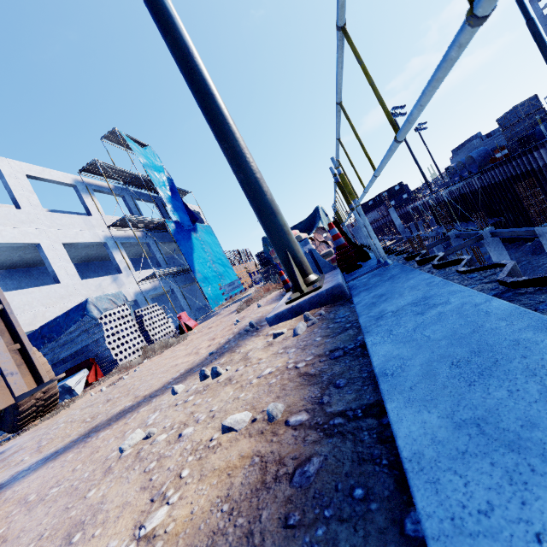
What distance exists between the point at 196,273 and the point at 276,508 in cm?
2148

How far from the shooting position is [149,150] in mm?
23734

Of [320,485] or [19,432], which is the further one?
[19,432]

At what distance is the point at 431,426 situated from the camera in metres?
0.73

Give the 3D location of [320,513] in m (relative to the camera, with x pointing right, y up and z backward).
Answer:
(0.12, -0.60, -0.68)

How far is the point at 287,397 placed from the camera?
1.34m

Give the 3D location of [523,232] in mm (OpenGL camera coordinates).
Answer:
(12590, 2044, -13773)

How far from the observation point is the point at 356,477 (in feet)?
2.39

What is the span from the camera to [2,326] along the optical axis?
500cm

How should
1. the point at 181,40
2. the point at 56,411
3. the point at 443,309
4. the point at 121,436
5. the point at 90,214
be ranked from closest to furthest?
1. the point at 443,309
2. the point at 121,436
3. the point at 181,40
4. the point at 56,411
5. the point at 90,214

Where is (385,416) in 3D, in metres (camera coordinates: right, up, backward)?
(0.37, -0.48, -0.91)

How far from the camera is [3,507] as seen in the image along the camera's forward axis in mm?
1909

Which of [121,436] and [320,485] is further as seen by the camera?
[121,436]

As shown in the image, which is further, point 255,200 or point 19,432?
point 19,432

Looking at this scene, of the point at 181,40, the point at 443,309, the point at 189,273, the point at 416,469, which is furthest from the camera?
the point at 189,273

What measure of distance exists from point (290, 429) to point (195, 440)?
0.62m

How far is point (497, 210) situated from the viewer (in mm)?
22406

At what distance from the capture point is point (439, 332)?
1172 millimetres

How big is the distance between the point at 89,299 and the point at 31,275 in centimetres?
1070

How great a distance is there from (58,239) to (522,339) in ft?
58.8

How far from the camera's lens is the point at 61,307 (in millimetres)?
12648

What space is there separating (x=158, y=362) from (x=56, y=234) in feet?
41.2

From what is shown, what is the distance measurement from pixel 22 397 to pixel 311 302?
5036mm
